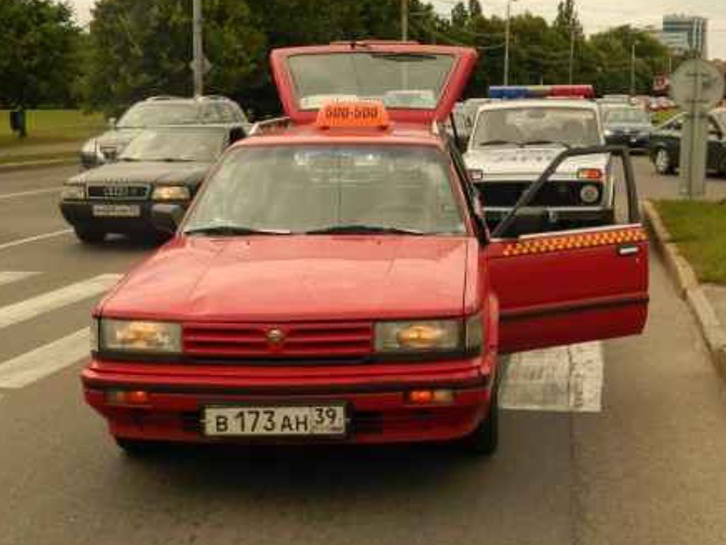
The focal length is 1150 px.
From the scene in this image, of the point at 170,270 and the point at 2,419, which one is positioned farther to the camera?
the point at 2,419

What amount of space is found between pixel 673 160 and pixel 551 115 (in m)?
14.2

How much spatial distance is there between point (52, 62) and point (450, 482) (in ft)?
222

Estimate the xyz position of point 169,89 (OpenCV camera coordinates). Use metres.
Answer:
(-8.17, -7.75, 49.00)

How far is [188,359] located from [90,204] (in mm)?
9094

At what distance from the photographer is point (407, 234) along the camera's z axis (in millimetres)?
5765

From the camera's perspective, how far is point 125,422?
4.98 meters

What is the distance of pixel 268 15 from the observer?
56486 millimetres

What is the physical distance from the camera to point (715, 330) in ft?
26.7

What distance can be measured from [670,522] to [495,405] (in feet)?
3.46

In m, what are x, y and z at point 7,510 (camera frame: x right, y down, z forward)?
(-1.46, 0.98, 4.87)

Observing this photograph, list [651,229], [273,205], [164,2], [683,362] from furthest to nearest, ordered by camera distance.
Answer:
[164,2] > [651,229] > [683,362] > [273,205]

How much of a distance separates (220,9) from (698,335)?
1808 inches

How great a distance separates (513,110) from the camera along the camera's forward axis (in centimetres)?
1502

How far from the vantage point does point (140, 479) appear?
527 centimetres

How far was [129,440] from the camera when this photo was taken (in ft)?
17.8

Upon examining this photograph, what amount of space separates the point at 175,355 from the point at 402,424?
979mm

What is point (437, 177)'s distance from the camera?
20.4 ft

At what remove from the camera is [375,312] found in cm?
474

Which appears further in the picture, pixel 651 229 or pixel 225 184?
pixel 651 229

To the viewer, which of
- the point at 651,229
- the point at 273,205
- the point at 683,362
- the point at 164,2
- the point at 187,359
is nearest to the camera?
the point at 187,359

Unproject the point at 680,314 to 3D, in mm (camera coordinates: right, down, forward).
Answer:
(2662, 350, 9486)

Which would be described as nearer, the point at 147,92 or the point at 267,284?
the point at 267,284
